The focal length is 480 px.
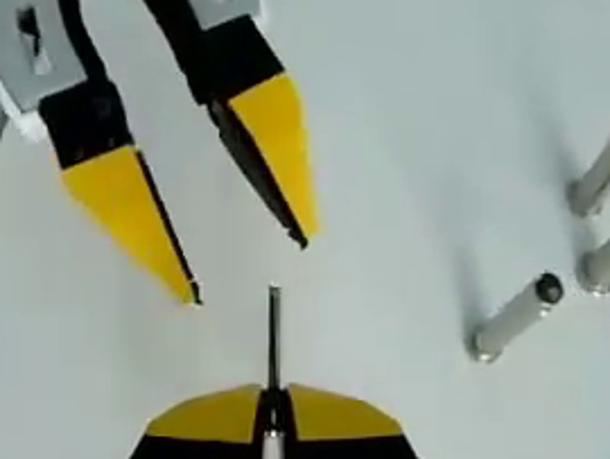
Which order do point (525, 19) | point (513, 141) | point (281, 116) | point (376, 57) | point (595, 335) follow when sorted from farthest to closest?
1. point (525, 19)
2. point (376, 57)
3. point (513, 141)
4. point (595, 335)
5. point (281, 116)

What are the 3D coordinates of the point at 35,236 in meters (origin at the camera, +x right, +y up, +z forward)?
(-0.136, -0.006, 0.216)

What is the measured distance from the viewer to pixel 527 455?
178 millimetres

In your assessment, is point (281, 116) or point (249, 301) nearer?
point (281, 116)

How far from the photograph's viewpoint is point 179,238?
0.733 feet

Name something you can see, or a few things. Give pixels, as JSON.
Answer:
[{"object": "thin cotter pin", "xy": [274, 338]}]

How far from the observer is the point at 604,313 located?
21.5cm

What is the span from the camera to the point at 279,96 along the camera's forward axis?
12.9cm

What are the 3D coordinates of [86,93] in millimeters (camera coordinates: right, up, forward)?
(-57, 35, 113)

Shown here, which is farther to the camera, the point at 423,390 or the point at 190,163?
the point at 190,163

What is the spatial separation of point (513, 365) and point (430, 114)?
0.511 feet

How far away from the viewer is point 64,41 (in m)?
0.113

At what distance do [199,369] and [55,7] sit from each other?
0.486 ft

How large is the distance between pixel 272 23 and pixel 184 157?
0.136 metres

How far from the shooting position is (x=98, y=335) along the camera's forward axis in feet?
0.635

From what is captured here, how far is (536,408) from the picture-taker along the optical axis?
0.190 metres

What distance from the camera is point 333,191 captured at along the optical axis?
0.245m

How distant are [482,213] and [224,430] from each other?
0.196m
